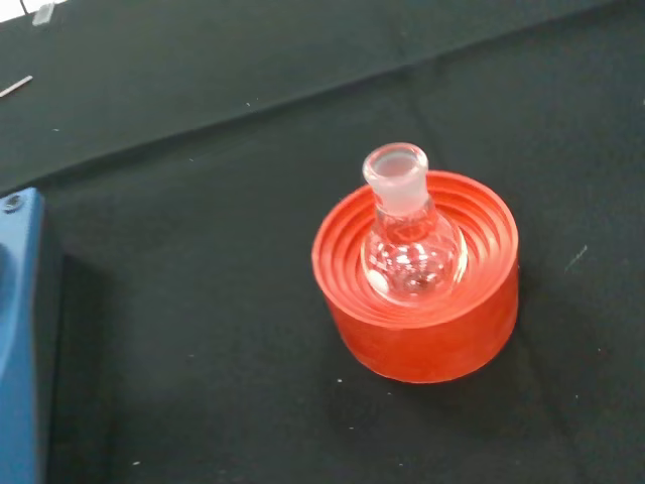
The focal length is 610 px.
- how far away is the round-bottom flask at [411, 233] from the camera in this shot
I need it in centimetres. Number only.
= 26.9
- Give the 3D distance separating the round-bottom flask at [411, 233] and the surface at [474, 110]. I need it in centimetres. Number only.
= 17.4
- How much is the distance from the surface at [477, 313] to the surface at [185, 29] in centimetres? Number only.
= 44.4
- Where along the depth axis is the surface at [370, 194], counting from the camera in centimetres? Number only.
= 31.1
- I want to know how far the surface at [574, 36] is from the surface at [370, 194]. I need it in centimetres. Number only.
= 22.8
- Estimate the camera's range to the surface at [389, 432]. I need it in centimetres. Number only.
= 28.0
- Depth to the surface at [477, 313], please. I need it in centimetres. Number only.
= 25.8
